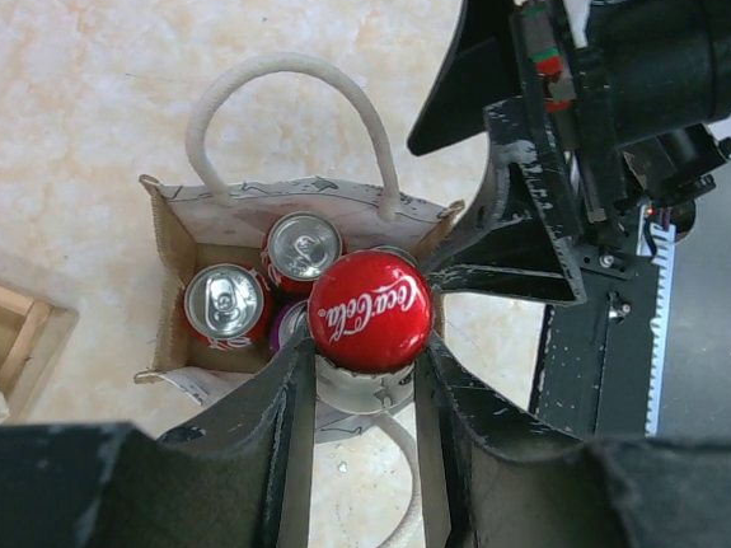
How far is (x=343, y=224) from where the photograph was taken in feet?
1.284

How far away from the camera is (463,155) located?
0.529 meters

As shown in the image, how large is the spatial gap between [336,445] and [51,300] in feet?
1.534

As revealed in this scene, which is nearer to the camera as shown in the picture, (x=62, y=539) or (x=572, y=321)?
(x=62, y=539)

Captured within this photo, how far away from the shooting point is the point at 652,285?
52.4 cm

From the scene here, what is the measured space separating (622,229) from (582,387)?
0.173m

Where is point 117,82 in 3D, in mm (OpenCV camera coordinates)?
(-247, -191, 492)

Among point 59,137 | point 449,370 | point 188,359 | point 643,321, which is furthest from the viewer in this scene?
point 643,321

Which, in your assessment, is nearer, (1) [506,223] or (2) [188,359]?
(1) [506,223]

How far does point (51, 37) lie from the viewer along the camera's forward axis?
19.37 inches

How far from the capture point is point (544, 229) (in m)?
0.189

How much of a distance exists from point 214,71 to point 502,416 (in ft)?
1.698

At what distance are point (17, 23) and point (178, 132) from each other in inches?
7.66

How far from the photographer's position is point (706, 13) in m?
0.157

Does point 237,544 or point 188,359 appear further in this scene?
point 188,359

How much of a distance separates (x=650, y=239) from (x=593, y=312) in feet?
0.354

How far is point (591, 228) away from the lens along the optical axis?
1.703 ft

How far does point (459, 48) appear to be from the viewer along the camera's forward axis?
0.782 feet

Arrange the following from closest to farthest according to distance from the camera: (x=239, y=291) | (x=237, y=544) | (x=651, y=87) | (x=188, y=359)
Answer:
1. (x=237, y=544)
2. (x=651, y=87)
3. (x=239, y=291)
4. (x=188, y=359)

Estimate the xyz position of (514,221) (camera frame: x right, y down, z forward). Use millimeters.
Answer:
(52, -18, 174)

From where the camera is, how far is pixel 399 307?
0.341ft

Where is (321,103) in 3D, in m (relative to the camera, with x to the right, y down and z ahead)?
(-0.046, -0.178, 0.518)
